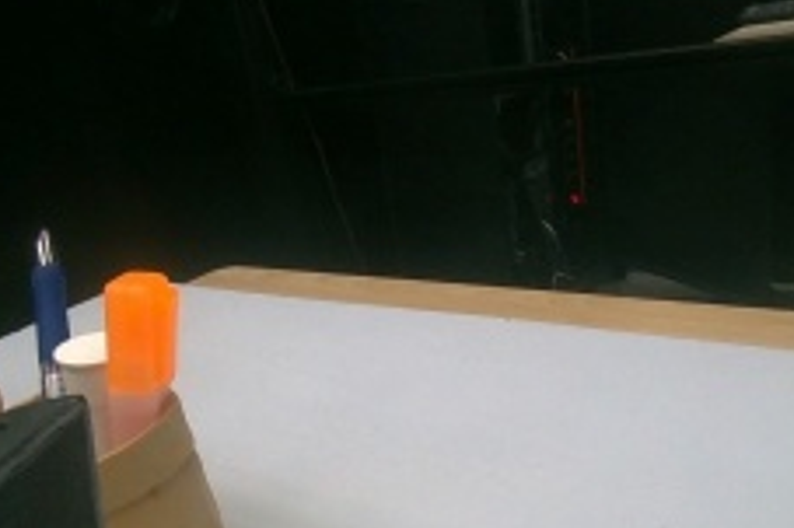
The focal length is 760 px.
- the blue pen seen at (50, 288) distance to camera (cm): 29.1
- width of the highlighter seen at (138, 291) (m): 0.020
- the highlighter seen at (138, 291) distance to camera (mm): 239
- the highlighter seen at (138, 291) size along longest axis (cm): 5.1
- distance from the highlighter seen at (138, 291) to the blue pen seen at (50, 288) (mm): 73
